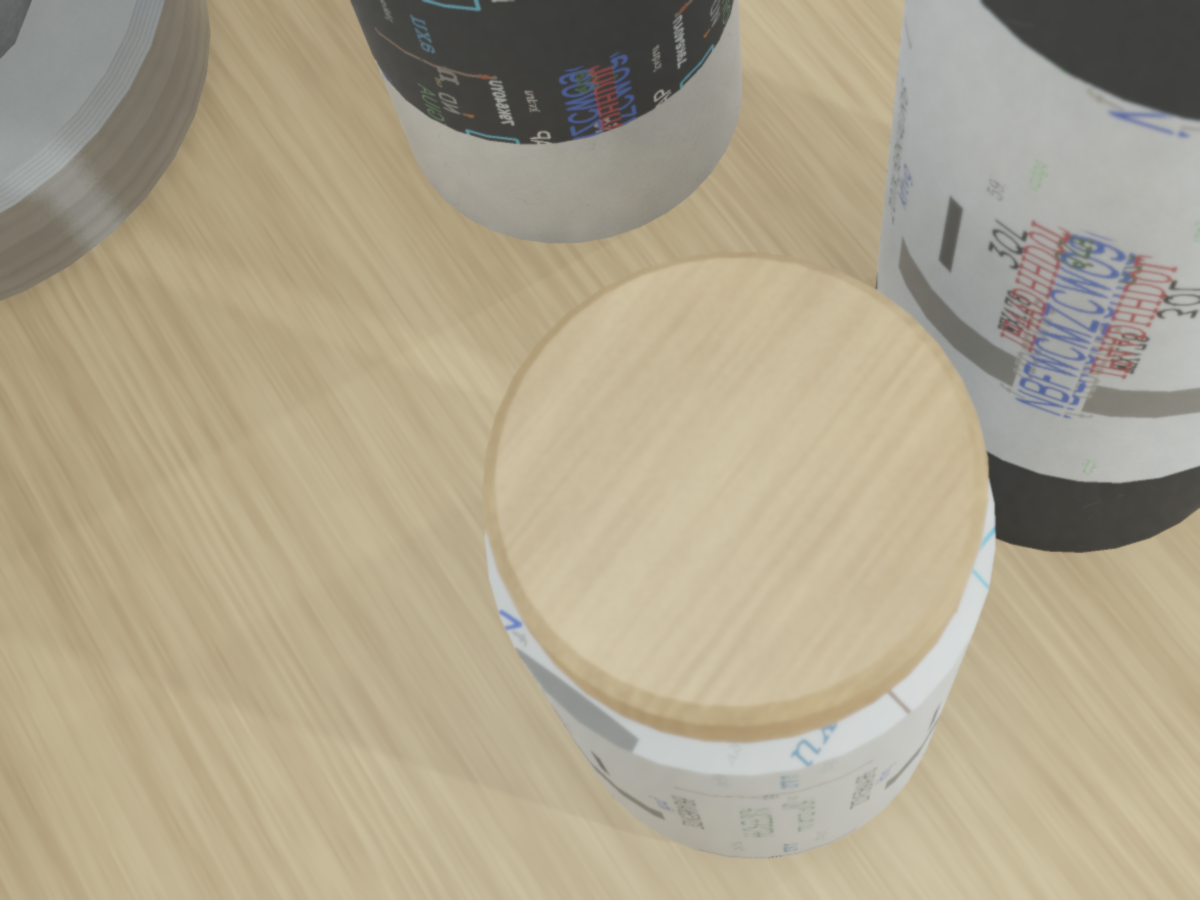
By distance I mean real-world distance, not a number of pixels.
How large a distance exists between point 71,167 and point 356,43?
7.5cm

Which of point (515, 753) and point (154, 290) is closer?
point (515, 753)

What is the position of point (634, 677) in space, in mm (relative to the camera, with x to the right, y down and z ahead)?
(4, 28, 198)

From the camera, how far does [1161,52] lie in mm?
167

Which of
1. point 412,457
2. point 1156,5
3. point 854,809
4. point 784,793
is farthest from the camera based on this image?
point 412,457

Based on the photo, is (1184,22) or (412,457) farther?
(412,457)

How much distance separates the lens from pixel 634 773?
9.19 inches

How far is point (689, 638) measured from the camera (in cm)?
19.9

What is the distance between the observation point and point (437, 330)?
1.133ft

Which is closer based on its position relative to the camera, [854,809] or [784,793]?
[784,793]

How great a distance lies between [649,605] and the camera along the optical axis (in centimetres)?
20.1

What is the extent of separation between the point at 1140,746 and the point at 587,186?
0.15 m

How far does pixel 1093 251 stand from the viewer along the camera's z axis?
20.7cm

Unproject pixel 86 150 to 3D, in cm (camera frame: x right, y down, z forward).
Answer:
(-10.6, -6.2, 33.6)

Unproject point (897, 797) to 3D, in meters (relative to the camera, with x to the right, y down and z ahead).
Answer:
(0.055, 0.064, 0.300)

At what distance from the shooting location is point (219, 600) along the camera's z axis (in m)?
0.33

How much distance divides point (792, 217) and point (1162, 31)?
18.2cm

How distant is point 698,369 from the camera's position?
0.21 meters

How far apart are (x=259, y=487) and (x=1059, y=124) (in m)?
0.20

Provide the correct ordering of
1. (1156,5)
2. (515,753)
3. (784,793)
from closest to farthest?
(1156,5) → (784,793) → (515,753)

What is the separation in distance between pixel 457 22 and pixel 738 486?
0.11 metres

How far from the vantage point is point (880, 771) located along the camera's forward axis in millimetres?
244
